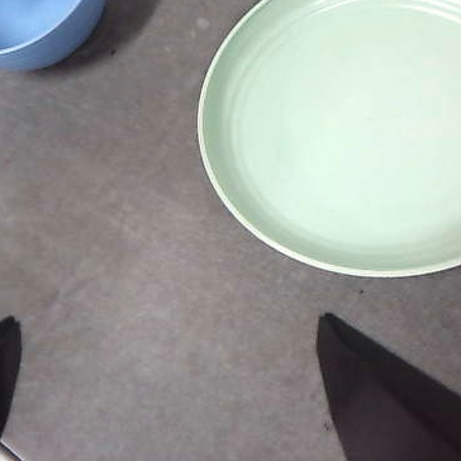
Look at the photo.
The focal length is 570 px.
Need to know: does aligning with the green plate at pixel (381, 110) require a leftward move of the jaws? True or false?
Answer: false
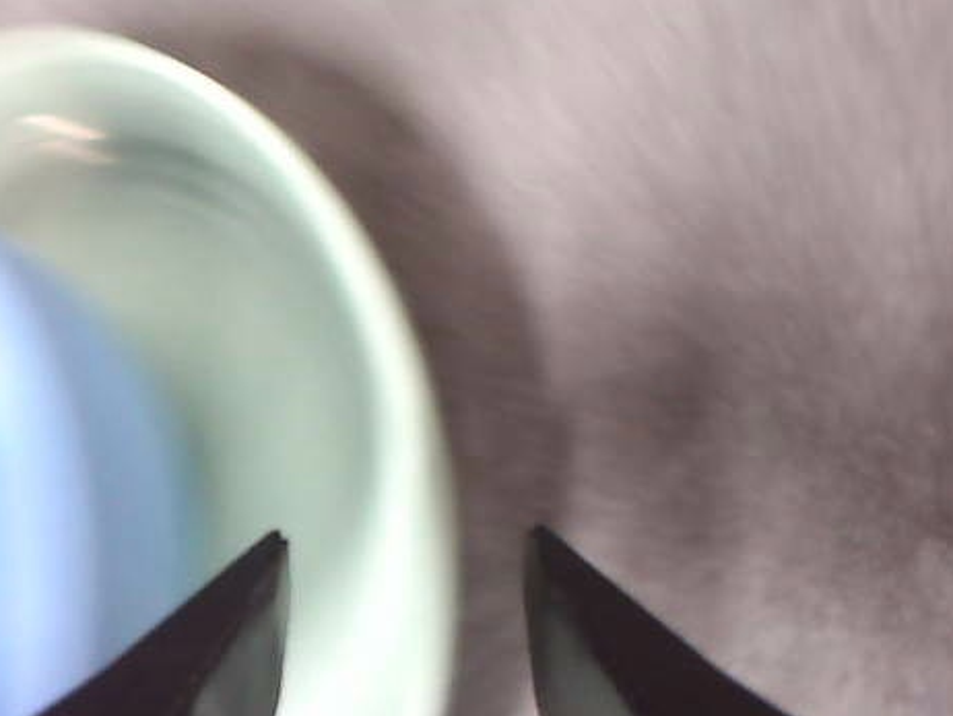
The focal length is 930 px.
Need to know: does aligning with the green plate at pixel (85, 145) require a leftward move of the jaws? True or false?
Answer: true
